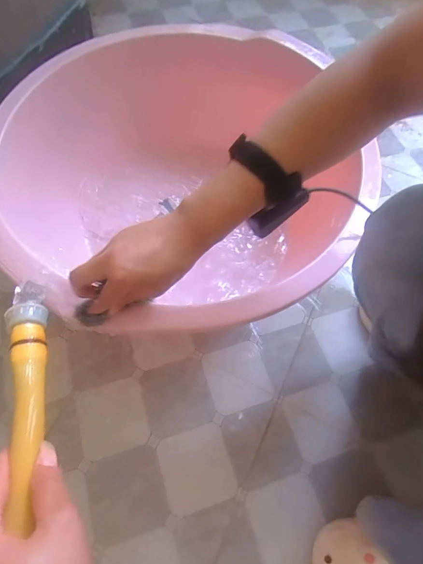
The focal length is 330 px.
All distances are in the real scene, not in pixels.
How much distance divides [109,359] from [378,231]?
46.3 centimetres

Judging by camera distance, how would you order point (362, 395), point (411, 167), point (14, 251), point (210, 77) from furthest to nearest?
point (411, 167) > point (210, 77) > point (362, 395) > point (14, 251)

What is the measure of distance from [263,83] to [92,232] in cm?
43.0

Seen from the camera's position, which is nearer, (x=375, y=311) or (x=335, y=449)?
(x=375, y=311)

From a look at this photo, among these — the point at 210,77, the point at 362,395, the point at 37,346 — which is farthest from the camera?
the point at 210,77

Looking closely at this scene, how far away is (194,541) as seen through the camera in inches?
18.83

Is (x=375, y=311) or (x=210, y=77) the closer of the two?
(x=375, y=311)

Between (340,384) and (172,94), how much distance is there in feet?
2.062

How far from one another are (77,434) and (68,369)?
107 mm

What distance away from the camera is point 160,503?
0.495 meters

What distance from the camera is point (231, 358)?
584 millimetres

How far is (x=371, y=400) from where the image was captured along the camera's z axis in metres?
0.566

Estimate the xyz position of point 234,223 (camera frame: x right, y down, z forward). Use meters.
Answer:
(0.022, -0.055, 0.312)

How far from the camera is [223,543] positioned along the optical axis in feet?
1.574

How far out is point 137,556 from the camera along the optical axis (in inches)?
18.37

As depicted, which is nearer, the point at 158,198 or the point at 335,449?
the point at 335,449

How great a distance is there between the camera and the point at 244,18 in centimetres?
105.8

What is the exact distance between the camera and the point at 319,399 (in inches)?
22.32

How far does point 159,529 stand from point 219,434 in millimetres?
151

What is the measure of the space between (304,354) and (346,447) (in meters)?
0.152

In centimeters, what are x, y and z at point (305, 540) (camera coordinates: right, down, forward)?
(13.2, 36.3, 48.5)

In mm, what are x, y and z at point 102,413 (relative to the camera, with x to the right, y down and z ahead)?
(-174, 208, 526)

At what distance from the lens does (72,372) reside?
0.559 metres
